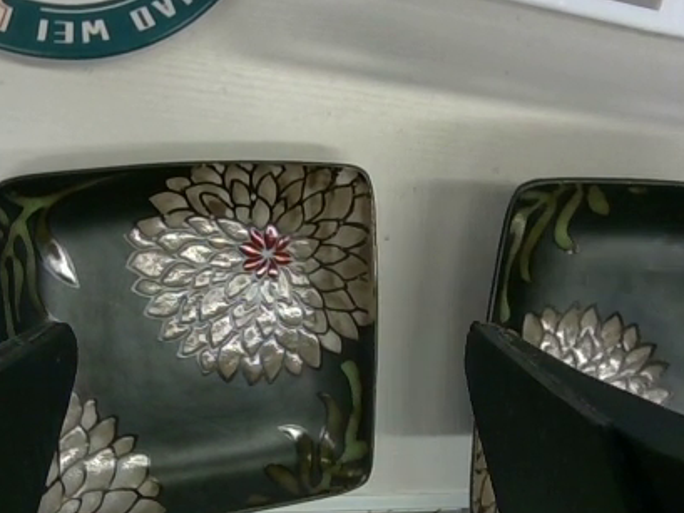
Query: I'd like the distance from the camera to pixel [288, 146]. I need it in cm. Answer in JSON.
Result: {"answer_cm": 34.6}
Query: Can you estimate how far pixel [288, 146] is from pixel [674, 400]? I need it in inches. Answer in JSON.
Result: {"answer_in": 10.0}
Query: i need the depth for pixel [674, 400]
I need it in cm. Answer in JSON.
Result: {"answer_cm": 37.2}
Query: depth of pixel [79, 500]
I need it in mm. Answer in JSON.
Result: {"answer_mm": 326}
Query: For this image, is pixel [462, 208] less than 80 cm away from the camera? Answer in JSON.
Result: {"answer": true}
